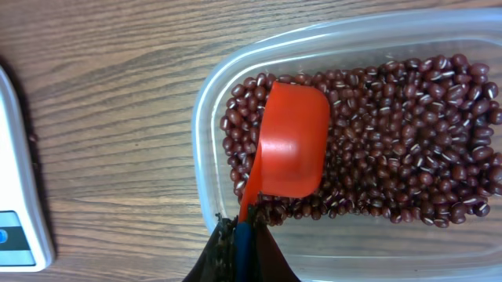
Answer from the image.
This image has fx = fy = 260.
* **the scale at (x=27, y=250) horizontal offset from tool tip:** left: 20 centimeters
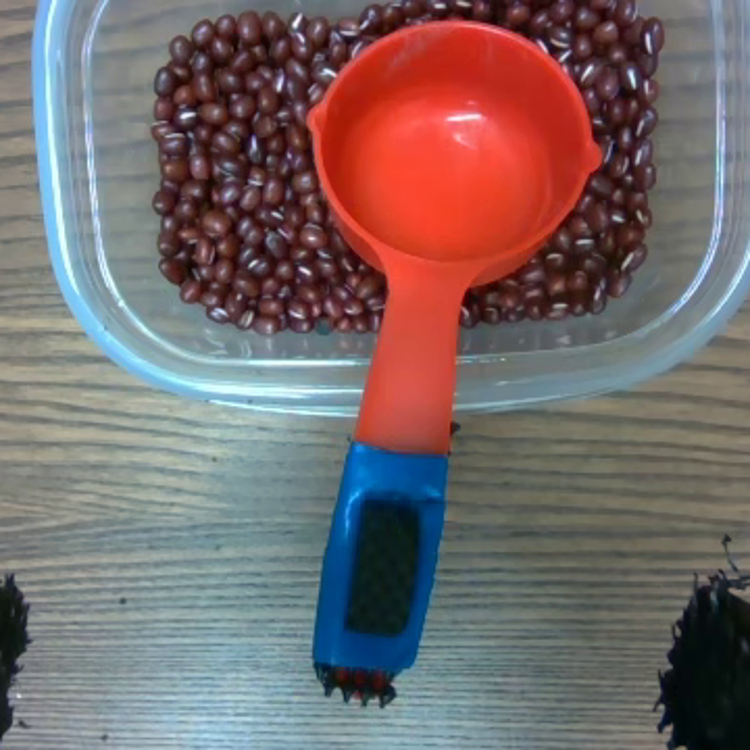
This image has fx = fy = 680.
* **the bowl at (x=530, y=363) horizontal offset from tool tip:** right: 4 centimeters
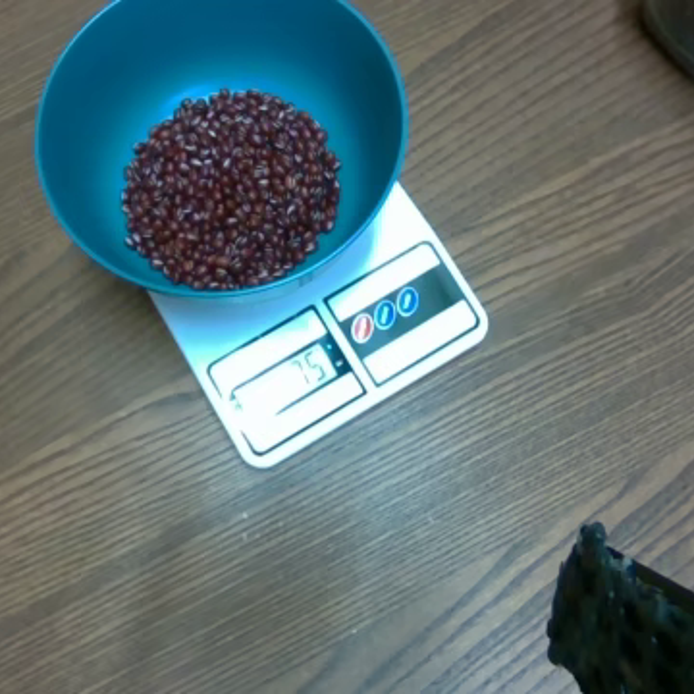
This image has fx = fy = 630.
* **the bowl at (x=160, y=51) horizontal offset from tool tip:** left: 6 centimeters
